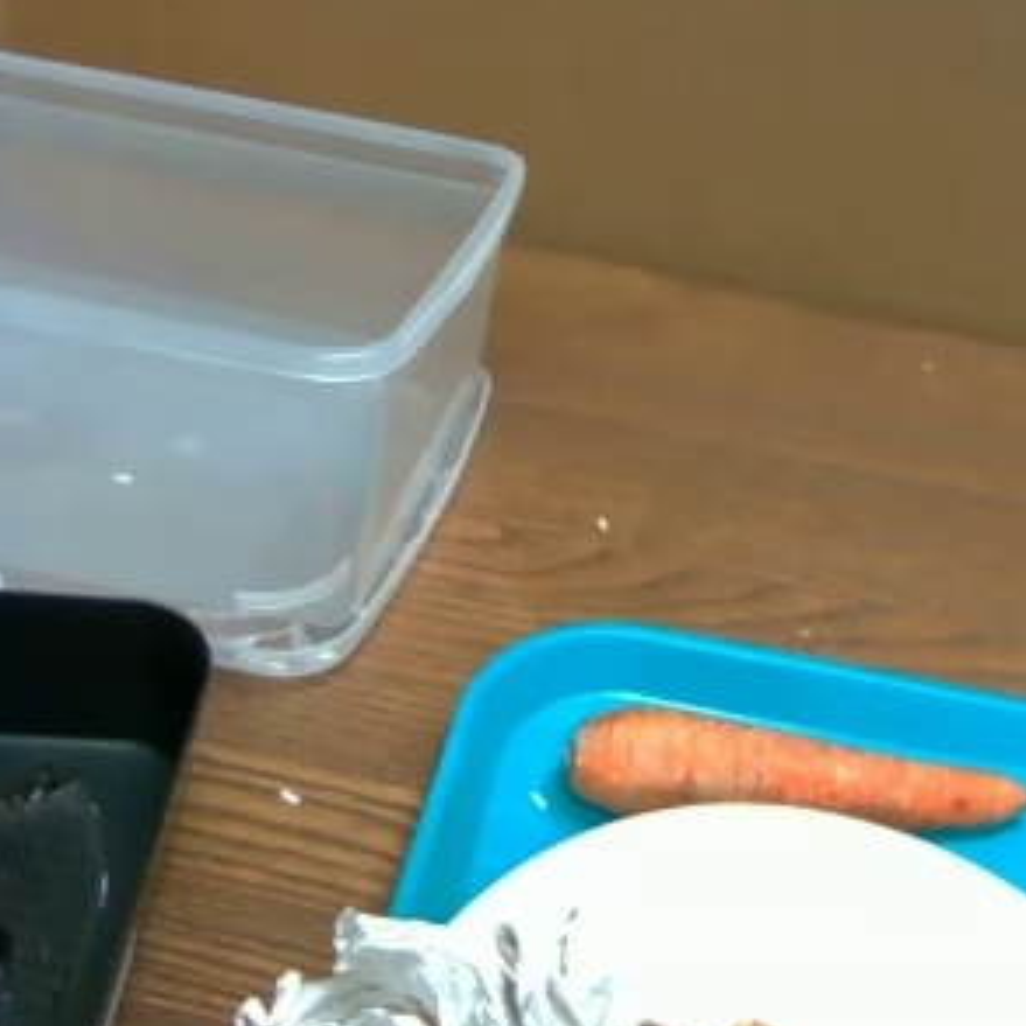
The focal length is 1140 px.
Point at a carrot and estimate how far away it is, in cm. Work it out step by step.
Position in the image: (800, 768)
Edges: (565, 756), (1013, 778)
Span in pixels = √((1013 − 565)² + (778 − 756)²) = 449 px
Physical span ≈ 12.5 cm
Distance = focal length × physical span ÷ span in pixels = 1140 × 12.5 ÷ 449 = 31.7 cm
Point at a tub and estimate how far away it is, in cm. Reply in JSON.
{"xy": [50, 313], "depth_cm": 27.2}
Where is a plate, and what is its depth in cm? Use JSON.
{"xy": [887, 926], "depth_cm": 27.2}
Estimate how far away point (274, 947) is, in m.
0.255
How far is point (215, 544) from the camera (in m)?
0.311
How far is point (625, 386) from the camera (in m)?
0.497
